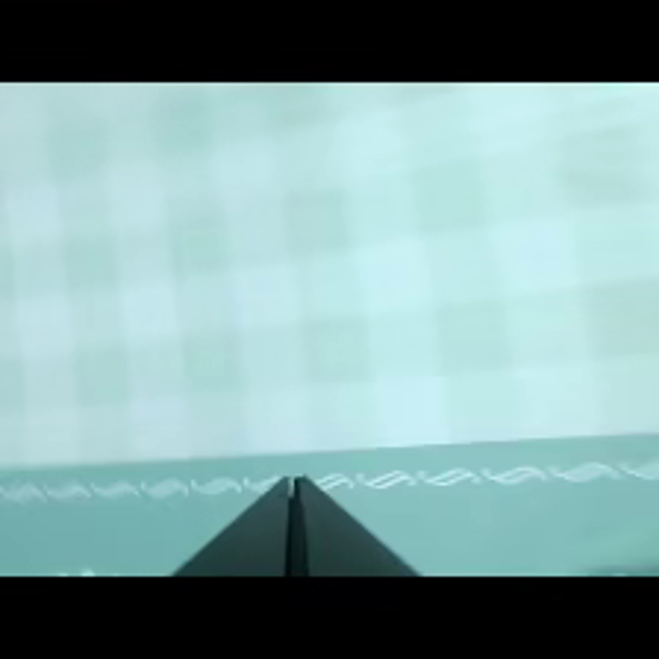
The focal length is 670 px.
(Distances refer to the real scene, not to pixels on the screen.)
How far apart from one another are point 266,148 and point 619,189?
20.8cm

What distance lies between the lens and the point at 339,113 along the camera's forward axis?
41.7cm

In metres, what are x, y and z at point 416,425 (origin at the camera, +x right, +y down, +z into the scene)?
(0.076, 0.035, 0.396)

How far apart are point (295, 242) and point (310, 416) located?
109mm

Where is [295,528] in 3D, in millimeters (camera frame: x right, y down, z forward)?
(2, 41, 172)

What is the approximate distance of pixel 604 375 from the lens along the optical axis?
1.210ft

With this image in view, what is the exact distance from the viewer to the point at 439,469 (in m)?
0.390

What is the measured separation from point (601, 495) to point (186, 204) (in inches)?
11.99

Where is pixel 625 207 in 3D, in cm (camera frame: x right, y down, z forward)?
(18.3, -8.6, 36.6)

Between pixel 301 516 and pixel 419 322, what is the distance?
25.1cm

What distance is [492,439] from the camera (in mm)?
382

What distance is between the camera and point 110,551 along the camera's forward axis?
44.9cm

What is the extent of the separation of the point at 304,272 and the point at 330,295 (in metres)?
0.023

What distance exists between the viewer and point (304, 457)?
0.416 m

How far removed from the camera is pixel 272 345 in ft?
1.390

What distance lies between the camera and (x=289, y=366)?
420 millimetres

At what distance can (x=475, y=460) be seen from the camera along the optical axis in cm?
38.4

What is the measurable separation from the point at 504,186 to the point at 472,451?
0.152 m
